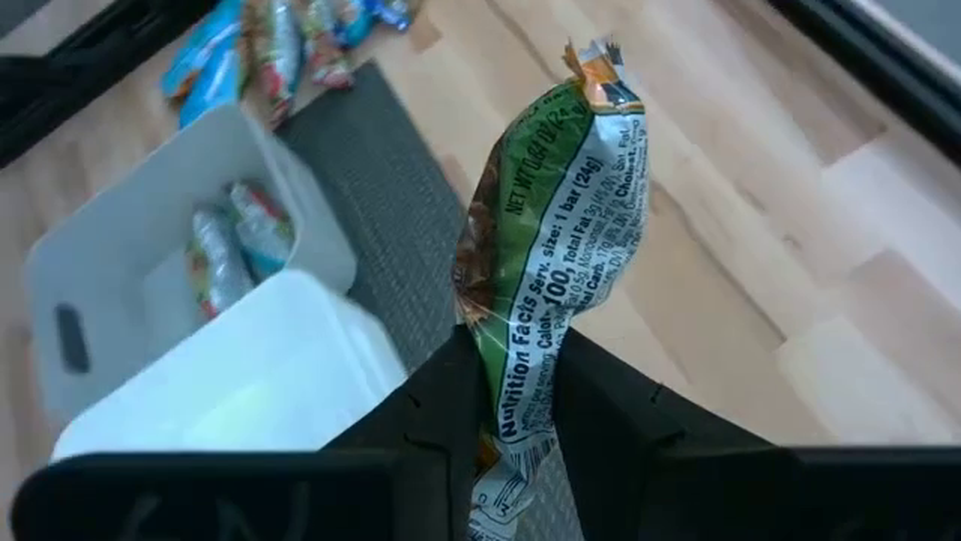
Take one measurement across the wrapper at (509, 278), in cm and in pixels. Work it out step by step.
Real size ≈ 2.6 cm
Edge pixels: (456, 258), (585, 309)
Size in pixels = √((585 − 456)² + (309 − 258)²) = 139 px
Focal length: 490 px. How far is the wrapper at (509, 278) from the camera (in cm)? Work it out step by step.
Depth = focal length × real size / size in pixels = 490 × 2.6 / 139 = 9.2 cm
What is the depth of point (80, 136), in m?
0.485
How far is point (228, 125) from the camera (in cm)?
33.3
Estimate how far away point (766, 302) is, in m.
0.271
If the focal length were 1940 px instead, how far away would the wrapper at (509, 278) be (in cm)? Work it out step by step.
Depth = focal length × real size / size in pixels = 1940 × 2.6 / 139 = 36.3 cm
